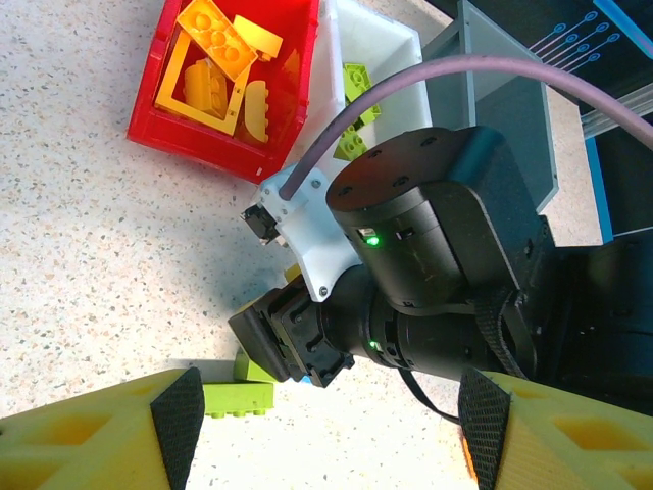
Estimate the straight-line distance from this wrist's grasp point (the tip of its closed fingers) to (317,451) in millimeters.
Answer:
289

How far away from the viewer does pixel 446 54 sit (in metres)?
0.444

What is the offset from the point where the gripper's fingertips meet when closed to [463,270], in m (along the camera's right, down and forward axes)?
(0.051, -0.025, 0.058)

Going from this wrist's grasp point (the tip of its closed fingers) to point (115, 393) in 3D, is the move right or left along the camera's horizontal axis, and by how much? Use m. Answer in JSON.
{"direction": "left", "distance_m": 0.041}

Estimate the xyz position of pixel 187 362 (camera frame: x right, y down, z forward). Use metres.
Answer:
(-0.107, 0.091, 0.304)

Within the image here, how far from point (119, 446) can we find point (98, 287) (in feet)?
0.857

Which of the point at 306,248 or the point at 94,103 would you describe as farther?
the point at 94,103

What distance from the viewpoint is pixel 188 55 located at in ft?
1.111

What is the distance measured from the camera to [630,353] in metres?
0.126

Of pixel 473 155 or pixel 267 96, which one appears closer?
pixel 473 155

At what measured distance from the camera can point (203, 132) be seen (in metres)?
0.307

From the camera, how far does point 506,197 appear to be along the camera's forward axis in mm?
139

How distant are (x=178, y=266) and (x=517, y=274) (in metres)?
0.257

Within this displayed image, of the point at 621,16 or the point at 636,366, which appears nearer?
the point at 636,366

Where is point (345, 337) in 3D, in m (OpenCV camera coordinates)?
(0.011, 0.054, 0.231)

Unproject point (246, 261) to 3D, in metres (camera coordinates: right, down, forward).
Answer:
(-0.070, 0.015, 0.350)

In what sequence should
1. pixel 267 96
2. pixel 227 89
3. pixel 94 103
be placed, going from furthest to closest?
pixel 267 96 > pixel 227 89 > pixel 94 103

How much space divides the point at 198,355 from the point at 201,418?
0.755ft

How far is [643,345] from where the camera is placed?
126 mm

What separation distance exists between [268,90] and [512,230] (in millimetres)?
309

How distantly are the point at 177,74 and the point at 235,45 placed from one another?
0.057m

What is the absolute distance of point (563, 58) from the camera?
28.03 inches

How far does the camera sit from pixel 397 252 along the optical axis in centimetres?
15.0

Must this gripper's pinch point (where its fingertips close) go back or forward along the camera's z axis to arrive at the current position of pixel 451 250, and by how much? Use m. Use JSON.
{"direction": "forward", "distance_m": 0.055}

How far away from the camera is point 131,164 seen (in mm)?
316

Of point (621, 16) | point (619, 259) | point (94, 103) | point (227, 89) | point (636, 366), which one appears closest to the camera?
point (636, 366)

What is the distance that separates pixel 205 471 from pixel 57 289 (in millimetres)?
168
